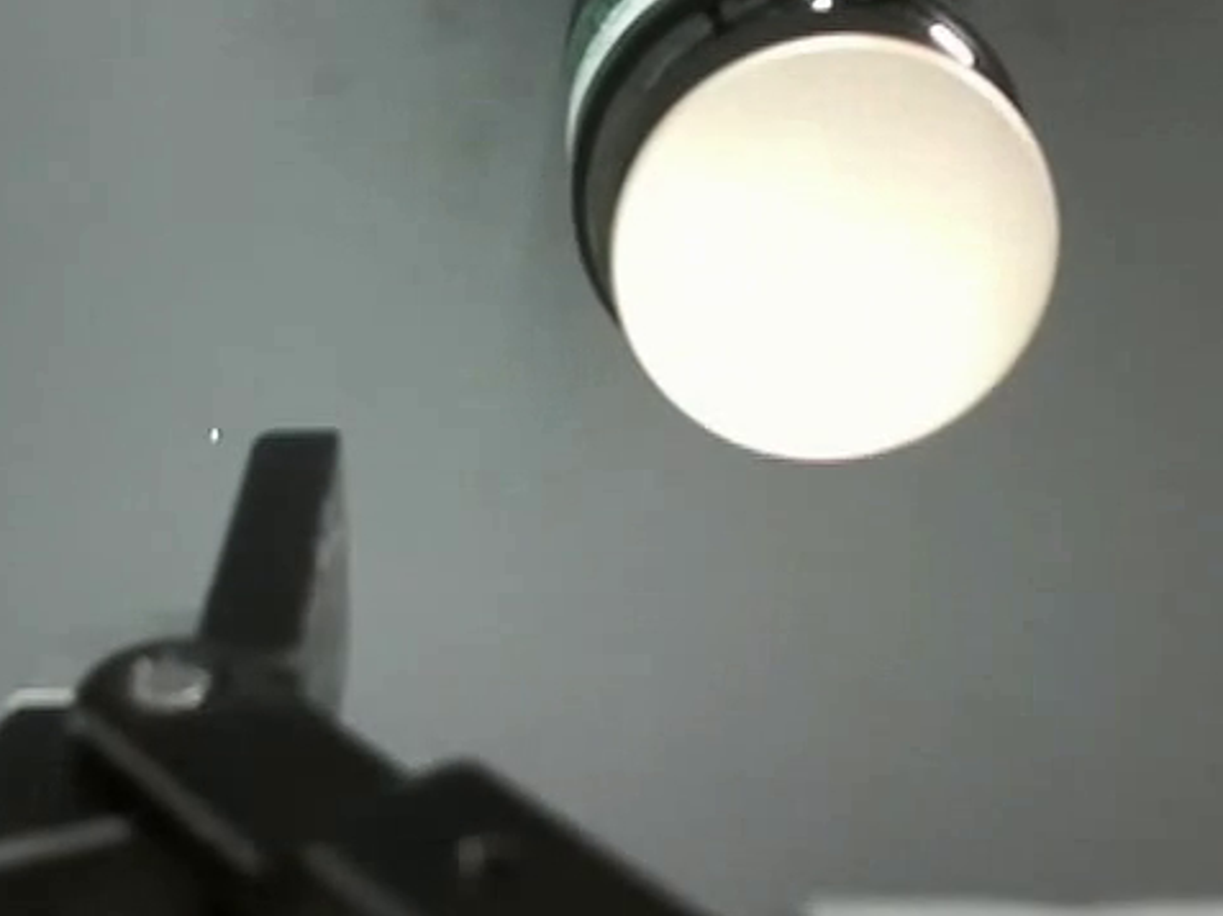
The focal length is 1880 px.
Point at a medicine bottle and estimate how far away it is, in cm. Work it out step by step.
Pixel: (824, 209)
Endpoints: (588, 274), (1009, 80)
Span in the image = √((1009 - 588)² + (274 - 80)²) = 464 px
True span ≈ 5.5 cm
Distance from the camera = focal length × true span / span in the image = 1880 × 5.5 / 464 = 22.3 cm
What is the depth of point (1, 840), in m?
0.110
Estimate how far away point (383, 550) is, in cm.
37.4
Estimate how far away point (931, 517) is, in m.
0.370
